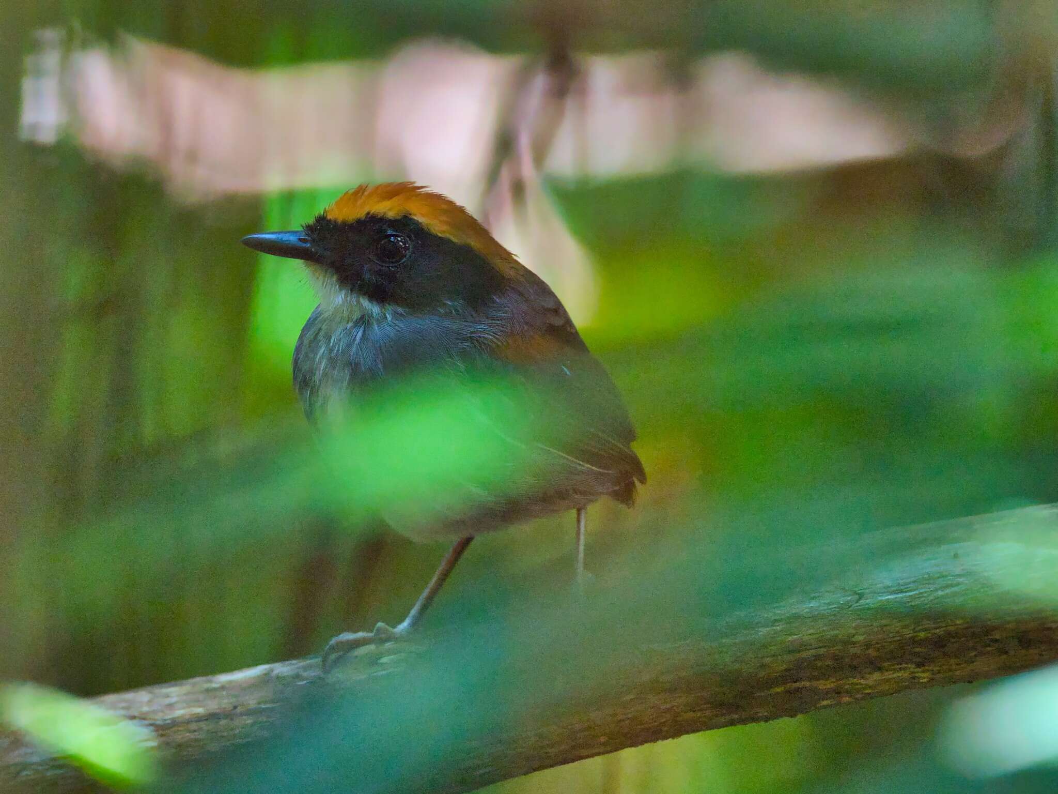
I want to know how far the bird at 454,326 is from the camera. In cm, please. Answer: 27.3 cm.
